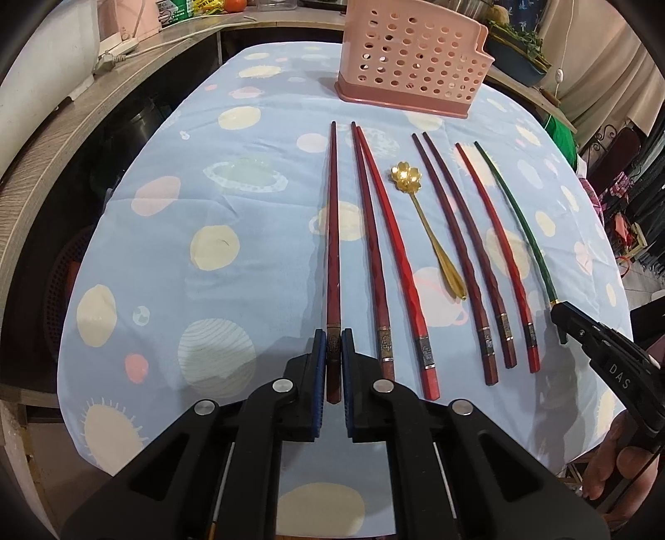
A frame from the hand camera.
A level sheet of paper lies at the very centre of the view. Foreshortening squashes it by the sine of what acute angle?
65°

